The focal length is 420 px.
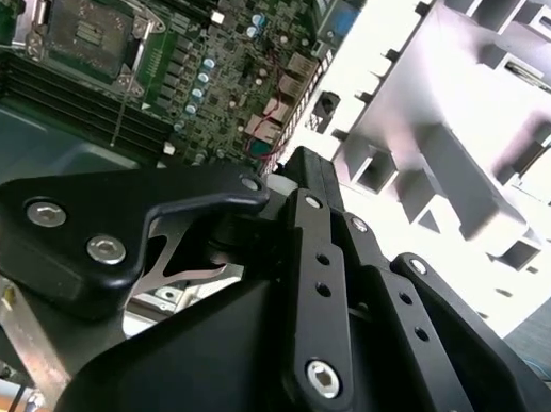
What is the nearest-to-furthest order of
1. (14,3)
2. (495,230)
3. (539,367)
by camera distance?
(495,230) < (14,3) < (539,367)

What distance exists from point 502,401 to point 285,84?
0.891ft

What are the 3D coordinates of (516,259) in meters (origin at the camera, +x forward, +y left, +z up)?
(0.402, -0.231, -0.051)

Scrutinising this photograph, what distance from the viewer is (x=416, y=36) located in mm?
327

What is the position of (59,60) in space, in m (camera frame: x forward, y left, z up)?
(0.329, 0.170, 0.115)

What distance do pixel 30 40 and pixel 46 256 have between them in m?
0.322

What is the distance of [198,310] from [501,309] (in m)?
0.507

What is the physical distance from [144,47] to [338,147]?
0.601ft

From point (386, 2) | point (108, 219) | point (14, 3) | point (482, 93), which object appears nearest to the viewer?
point (108, 219)

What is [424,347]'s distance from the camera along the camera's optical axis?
0.080 m

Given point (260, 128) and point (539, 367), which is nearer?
point (260, 128)

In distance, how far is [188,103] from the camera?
1.132ft

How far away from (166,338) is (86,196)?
0.034 meters

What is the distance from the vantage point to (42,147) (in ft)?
1.105

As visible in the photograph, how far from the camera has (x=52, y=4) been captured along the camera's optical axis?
1.005 ft

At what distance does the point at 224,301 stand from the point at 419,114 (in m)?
0.326

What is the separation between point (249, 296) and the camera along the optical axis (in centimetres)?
8.2

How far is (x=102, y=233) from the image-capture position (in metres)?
0.076

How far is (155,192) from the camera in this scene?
0.093 metres

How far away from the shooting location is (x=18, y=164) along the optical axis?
1.021ft

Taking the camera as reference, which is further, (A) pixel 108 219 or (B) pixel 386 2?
(B) pixel 386 2

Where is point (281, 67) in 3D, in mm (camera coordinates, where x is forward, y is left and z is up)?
(323, -5, 106)

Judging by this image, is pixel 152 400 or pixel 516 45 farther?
pixel 516 45
